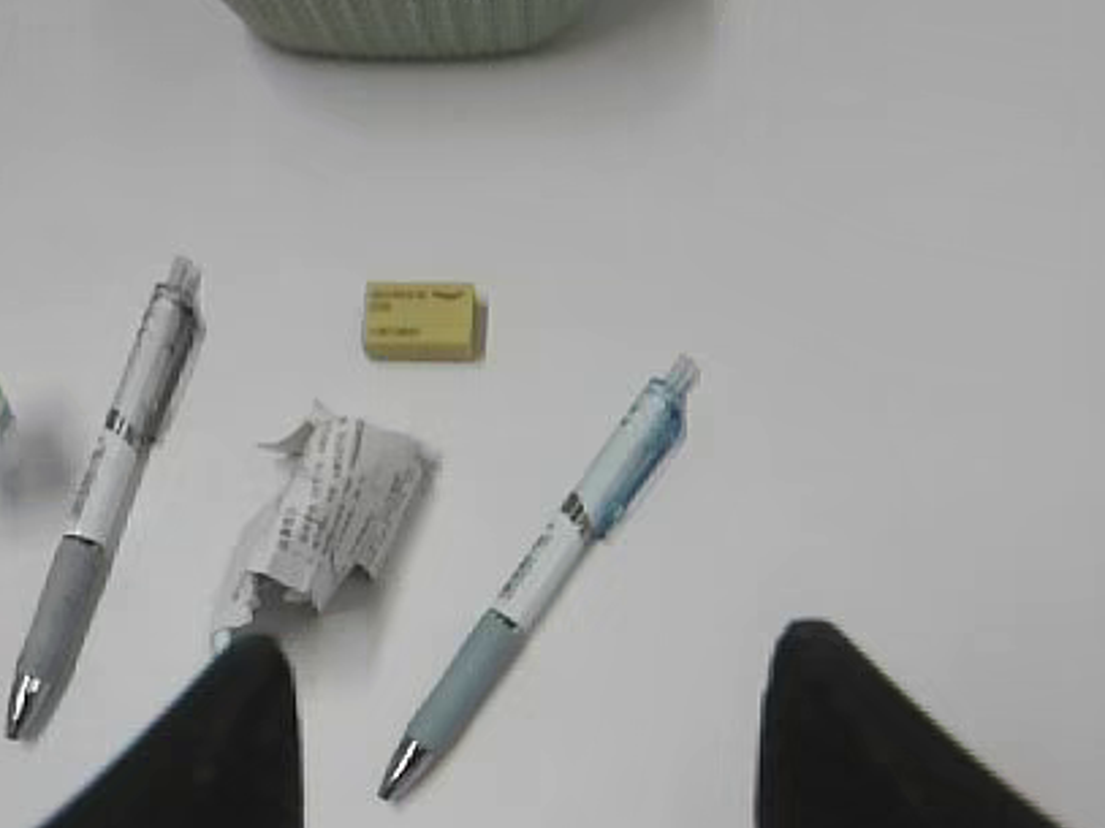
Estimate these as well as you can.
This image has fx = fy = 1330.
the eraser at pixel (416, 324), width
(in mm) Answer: 22 millimeters
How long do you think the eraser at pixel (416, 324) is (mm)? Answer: 32 millimeters
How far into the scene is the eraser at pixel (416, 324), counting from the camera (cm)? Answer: 38.1 centimeters
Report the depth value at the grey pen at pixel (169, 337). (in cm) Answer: 38.6 centimeters
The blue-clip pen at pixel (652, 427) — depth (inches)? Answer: 14.4 inches
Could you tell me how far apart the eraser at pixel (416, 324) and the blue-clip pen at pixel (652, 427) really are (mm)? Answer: 75 millimeters
